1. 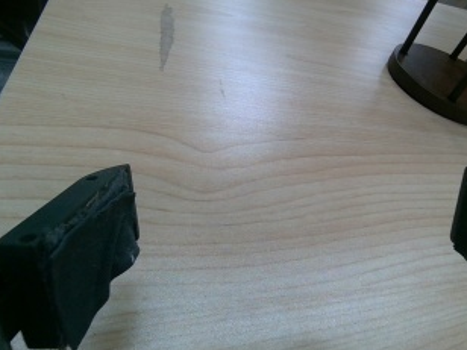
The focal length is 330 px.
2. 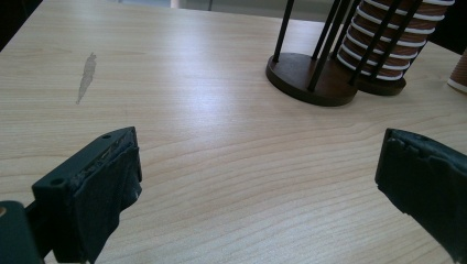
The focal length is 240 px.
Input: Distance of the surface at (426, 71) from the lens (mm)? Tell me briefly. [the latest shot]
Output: Depth: 403 millimetres.
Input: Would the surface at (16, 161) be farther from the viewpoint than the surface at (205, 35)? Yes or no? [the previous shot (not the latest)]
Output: No.
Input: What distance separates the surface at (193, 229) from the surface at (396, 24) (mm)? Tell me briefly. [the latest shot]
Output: Somewhere around 284 millimetres.
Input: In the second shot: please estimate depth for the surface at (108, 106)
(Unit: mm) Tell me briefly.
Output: Close to 191 millimetres.
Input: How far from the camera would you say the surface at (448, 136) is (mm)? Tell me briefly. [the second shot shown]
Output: 249 millimetres, roughly.
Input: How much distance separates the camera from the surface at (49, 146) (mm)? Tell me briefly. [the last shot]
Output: It's 152 millimetres away.
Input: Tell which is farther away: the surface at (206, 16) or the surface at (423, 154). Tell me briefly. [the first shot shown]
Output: That's the surface at (206, 16).
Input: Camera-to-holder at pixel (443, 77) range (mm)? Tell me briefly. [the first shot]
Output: Somewhere near 260 millimetres.
